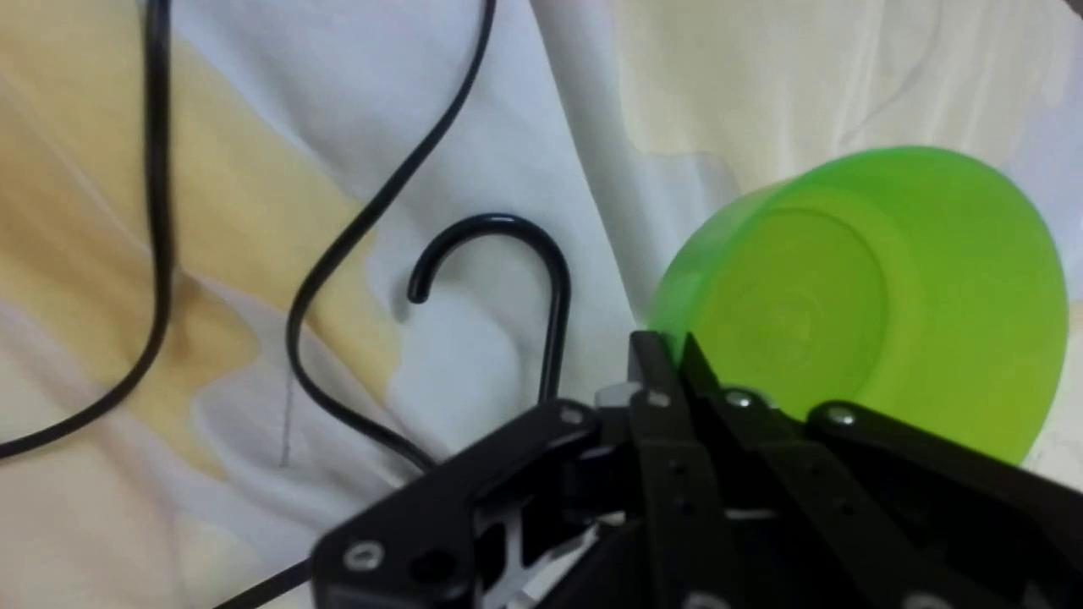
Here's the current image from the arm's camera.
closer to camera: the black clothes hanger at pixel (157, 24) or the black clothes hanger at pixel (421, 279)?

It's the black clothes hanger at pixel (157, 24).

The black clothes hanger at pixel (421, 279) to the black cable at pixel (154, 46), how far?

I get 3.6 in.

